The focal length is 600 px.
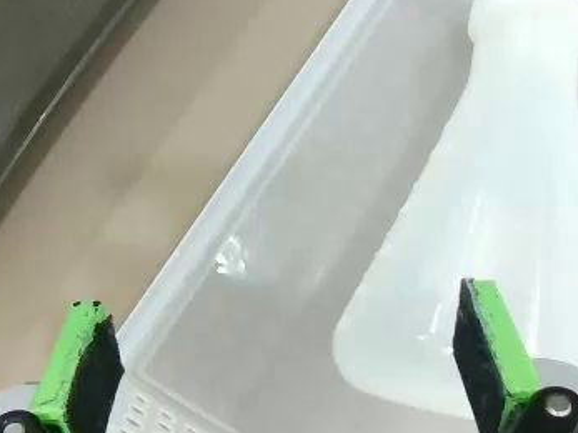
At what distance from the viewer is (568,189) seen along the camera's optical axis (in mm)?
203

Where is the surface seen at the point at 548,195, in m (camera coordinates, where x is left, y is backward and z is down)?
(-0.092, -0.200, -0.006)

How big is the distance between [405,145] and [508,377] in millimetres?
172

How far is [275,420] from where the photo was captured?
25.4 cm

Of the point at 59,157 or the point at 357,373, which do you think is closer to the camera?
the point at 357,373

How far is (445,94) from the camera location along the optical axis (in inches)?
10.50

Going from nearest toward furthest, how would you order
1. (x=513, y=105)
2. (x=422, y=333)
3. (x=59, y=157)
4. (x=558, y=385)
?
(x=558, y=385) < (x=422, y=333) < (x=513, y=105) < (x=59, y=157)

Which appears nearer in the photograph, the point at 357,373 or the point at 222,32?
the point at 357,373

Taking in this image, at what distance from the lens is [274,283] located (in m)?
0.25

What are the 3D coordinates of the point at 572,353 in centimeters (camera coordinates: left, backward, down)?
(-9.7, -19.0, 4.9)

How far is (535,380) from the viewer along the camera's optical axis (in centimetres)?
10.1

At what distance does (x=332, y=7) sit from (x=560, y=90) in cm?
10.7

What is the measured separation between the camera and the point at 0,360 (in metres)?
0.24

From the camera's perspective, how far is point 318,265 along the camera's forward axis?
25.7 centimetres

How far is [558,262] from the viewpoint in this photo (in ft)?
0.64

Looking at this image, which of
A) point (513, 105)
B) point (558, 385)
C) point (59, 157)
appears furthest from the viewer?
point (59, 157)

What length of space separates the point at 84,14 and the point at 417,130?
0.511ft

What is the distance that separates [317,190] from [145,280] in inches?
3.22

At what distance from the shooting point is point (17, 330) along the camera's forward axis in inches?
9.36

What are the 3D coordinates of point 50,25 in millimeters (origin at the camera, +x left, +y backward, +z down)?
(103, -237, -81)

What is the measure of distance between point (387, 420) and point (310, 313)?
6.3 centimetres

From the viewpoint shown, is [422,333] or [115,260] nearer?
[422,333]

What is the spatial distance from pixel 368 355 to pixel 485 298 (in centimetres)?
7.2
